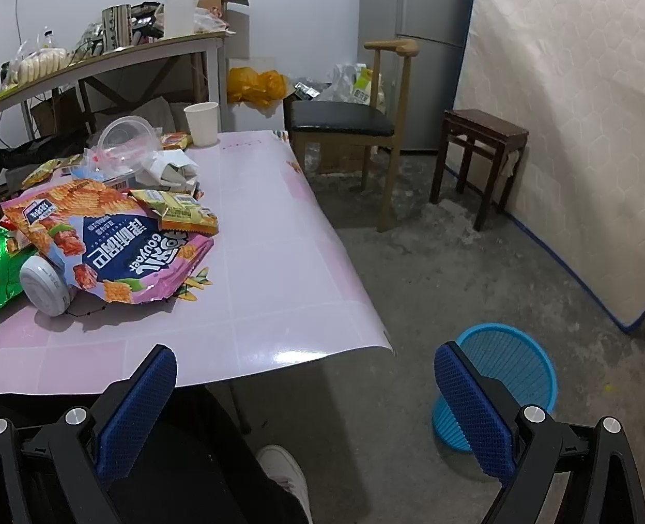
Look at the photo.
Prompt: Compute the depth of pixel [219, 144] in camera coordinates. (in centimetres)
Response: 59.3 cm

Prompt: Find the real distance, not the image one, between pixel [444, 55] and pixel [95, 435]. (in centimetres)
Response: 199.2 cm

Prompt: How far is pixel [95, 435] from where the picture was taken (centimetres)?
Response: 5.6 cm

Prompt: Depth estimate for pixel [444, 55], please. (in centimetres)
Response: 143.9 cm

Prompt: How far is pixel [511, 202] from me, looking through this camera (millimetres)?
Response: 1311 mm

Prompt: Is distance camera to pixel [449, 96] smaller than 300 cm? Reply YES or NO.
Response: YES

